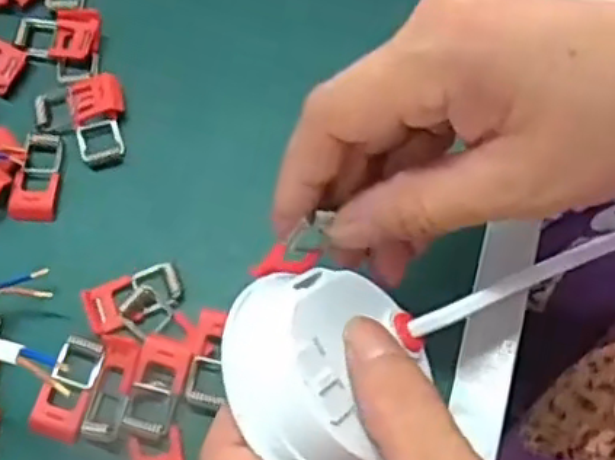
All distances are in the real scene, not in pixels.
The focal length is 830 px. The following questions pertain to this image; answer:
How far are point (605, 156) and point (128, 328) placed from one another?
178 millimetres

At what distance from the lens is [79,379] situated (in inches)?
12.03

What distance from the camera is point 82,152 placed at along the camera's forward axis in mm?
335

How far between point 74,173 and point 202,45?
0.260ft

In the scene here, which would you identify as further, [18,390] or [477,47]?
[18,390]

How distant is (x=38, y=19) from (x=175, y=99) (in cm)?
7.2

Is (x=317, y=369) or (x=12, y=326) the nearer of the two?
(x=317, y=369)

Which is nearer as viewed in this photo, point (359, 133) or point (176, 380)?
point (359, 133)

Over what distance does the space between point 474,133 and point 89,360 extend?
0.167 meters

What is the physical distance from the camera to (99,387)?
0.997 feet

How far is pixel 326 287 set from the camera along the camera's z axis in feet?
0.826

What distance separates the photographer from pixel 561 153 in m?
0.223

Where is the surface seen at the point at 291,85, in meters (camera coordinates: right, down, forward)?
(-0.007, -0.061, 0.350)

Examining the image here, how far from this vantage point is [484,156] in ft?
0.757

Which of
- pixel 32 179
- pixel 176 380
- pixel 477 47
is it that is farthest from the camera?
pixel 32 179

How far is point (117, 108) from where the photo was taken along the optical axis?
0.338 metres

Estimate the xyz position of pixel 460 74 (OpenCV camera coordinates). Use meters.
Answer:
(0.039, -0.040, 0.215)

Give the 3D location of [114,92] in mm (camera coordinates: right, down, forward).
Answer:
(-80, -57, 340)

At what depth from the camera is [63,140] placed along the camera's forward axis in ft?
1.111

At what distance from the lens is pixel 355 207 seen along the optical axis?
0.816 feet

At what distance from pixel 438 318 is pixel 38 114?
0.186 meters

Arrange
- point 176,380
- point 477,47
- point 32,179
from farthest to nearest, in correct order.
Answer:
1. point 32,179
2. point 176,380
3. point 477,47

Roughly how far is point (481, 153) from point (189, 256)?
135 mm
